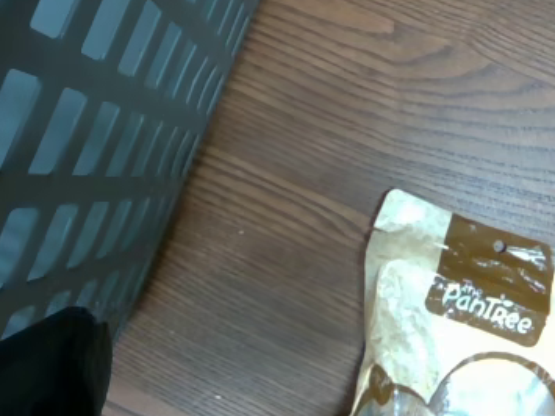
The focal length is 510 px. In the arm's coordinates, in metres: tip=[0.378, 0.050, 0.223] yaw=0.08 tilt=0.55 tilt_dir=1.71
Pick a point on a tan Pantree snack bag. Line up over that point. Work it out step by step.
Tan Pantree snack bag: pixel (494, 308)
Where the gripper would land: (356, 247)
Offset right in the image ≈ 0.083 m
Offset up in the image ≈ -0.033 m
Image right, in the arm's axes = (cos(yaw), sin(yaw)) = (cos(0.08), sin(0.08)) = (0.997, 0.080)
Image up, in the arm's axes = (-sin(yaw), cos(yaw)) = (-0.080, 0.997)
Move = offset right · image right + offset up · image up = 0.083 · (0.997, 0.080) + (-0.033) · (-0.080, 0.997) = (0.085, -0.026) m
New position = tip + move = (0.378, 0.050) + (0.085, -0.026) = (0.463, 0.024) m
Distance to move = √(0.085² + (-0.026)²) = 0.089 m
Lined up to begin with (within 0.02 m)? 0.089 ≥ 0.02, so no
